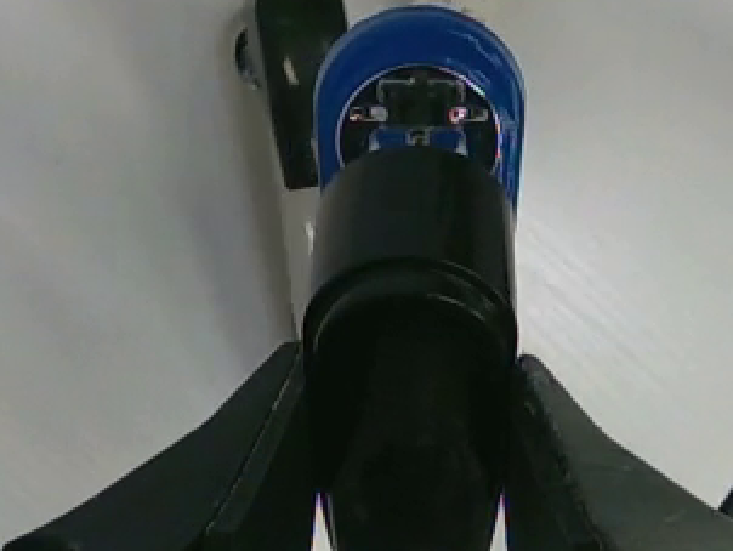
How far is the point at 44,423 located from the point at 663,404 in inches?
8.94

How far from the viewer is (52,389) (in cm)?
31.1

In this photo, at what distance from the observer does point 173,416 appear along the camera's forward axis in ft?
1.050

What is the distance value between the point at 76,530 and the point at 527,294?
287 mm

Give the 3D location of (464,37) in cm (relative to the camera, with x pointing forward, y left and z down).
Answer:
(15.6, -1.6, -3.9)

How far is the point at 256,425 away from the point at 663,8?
1.065 feet

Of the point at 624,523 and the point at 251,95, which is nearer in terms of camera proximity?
the point at 624,523

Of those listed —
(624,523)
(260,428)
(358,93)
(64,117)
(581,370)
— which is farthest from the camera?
(581,370)

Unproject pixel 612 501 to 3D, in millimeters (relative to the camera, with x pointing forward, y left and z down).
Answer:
(87, -23, 21)

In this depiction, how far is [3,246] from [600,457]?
0.839 ft

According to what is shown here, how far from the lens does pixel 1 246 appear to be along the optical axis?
0.310 metres

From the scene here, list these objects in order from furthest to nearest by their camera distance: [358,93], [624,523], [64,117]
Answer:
[64,117], [358,93], [624,523]

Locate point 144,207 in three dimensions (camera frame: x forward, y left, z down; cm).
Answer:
(32.2, 7.5, -2.3)

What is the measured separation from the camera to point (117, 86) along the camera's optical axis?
32.2 cm

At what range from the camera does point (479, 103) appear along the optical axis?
0.156m

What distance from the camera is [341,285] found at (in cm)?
11.6

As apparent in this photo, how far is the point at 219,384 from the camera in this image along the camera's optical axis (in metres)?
0.325

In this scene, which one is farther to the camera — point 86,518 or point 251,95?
point 251,95

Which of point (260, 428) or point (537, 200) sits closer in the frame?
point (260, 428)

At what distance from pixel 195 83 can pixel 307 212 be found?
76mm

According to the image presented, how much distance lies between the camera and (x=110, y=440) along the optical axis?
1.032 feet

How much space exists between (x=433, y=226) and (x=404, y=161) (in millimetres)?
17

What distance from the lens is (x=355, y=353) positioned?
11.9 cm
